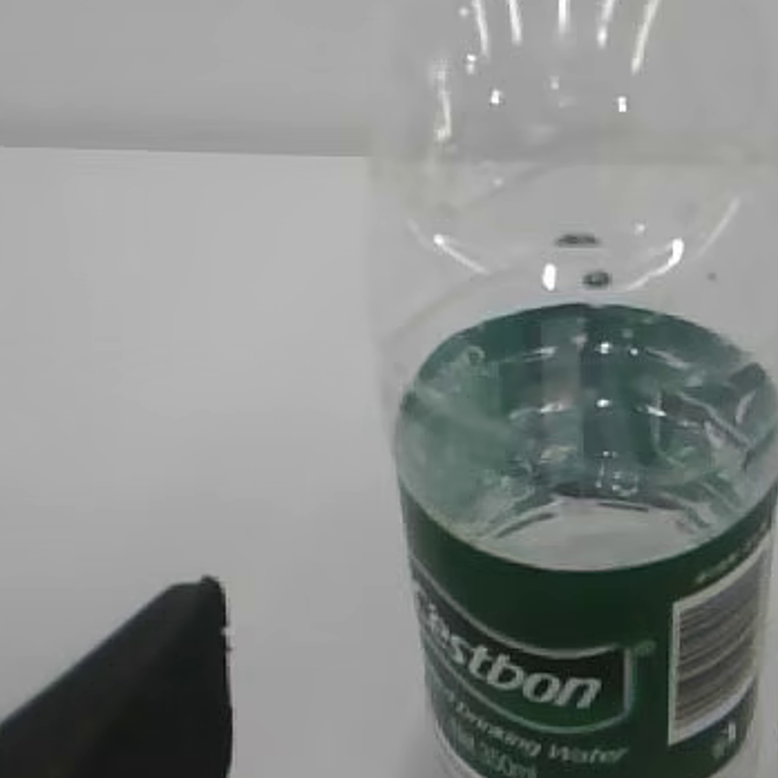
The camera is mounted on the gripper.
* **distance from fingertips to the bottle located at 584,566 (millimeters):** 22
